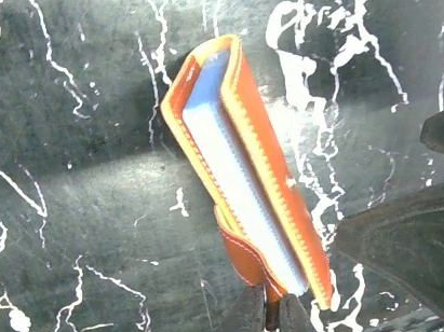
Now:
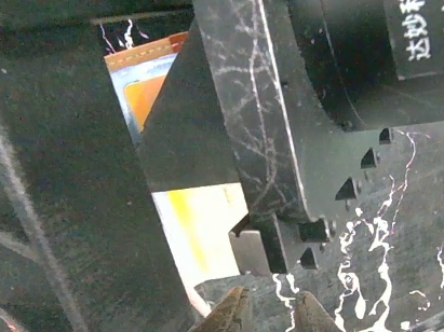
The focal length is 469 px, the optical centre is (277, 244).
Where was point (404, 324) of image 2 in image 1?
[373, 322]
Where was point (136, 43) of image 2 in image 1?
hidden
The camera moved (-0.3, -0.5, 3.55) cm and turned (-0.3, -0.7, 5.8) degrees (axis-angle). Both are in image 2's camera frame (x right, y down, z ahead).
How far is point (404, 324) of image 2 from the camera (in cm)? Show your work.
Same point in image 1: (373, 322)
Lens distortion: small
Without the rotation = (373, 322) rotated by (0.3, 0.7, -5.8) degrees = (386, 309)
Shift in x = 386 - 404 = -18 px
Pixels from centre = 386 - 277 = 109 px
Depth = (focal length * move right - pixels from centre * move ahead) / shift = (469 * (-0.3) - 109 * 3.55) / (-18) = (-140.7 - 386.95) / (-18) = -527.65 / (-18) = 29.3 cm
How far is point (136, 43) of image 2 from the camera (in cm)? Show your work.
Same point in image 1: hidden, so can't triangulate
Depth ~ 16.6 cm
